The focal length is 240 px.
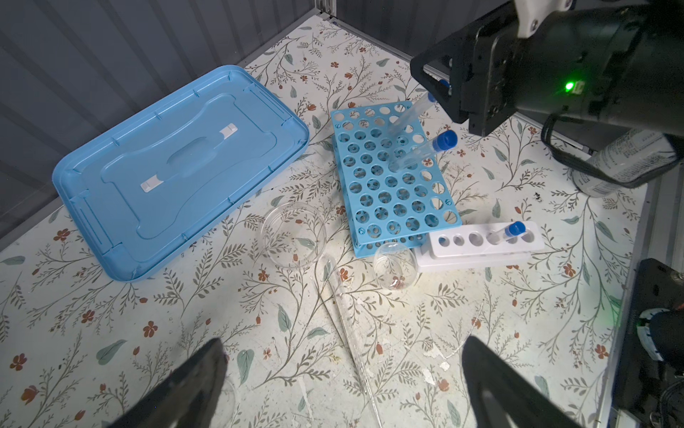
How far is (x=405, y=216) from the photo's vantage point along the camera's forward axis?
0.953 feet

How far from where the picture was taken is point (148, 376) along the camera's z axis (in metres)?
0.274

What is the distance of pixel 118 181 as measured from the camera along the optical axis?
14.42 inches

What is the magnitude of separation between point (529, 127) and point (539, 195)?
0.432ft

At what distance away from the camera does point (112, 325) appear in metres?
0.294

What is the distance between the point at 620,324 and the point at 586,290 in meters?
0.049

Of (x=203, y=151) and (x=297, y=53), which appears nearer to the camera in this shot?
(x=203, y=151)

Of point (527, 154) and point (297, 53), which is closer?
point (527, 154)

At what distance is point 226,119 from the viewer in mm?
418

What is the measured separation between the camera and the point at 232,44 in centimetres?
48.2

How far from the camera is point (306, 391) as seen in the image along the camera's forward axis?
0.892 feet

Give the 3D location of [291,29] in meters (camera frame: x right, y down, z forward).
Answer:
(-0.116, -0.394, 0.549)

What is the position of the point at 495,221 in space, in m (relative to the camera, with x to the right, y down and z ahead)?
(0.229, 0.011, 0.360)

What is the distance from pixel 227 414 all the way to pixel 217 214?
228 millimetres

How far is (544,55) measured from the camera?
0.155 m

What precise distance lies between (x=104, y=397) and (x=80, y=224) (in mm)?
210

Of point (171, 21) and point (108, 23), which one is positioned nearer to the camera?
point (108, 23)
